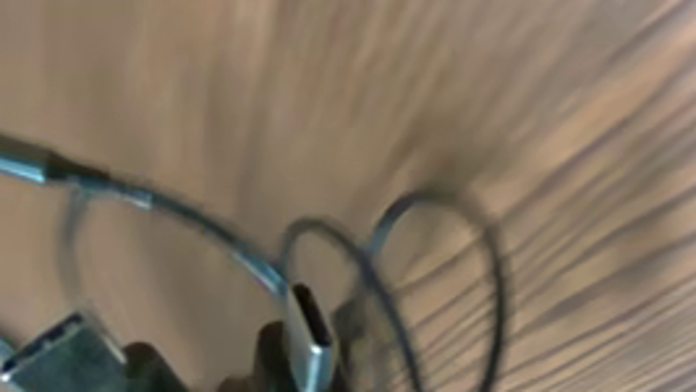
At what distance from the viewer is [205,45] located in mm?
321

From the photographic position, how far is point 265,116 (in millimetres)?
314

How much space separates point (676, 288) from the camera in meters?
0.223

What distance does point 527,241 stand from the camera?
0.252 meters

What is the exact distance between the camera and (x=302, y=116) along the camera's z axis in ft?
0.979

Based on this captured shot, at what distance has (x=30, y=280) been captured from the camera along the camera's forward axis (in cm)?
64.8

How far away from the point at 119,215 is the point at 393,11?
0.851 ft

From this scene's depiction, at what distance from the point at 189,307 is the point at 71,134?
0.368 feet

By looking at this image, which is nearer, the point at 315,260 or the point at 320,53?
the point at 320,53

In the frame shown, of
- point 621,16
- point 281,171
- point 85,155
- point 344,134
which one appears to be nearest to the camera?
point 621,16

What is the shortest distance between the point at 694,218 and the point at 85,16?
0.900 feet

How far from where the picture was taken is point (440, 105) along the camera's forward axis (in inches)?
9.89

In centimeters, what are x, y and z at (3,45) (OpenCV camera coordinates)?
(-19.0, -8.3, 46.0)

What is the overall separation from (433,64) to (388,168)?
4.6 centimetres

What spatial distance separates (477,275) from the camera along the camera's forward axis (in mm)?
274

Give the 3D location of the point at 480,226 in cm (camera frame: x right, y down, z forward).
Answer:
(4.0, 1.0, 26.3)

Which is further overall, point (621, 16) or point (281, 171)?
point (281, 171)

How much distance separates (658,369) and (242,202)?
0.593 ft

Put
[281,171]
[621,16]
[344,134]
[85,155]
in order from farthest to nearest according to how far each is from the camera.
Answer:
[85,155]
[281,171]
[344,134]
[621,16]

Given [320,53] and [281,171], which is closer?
[320,53]

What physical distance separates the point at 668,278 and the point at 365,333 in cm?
14.1

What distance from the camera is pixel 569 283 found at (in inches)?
9.77

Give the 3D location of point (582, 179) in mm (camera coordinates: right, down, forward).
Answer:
(60, -4, 228)
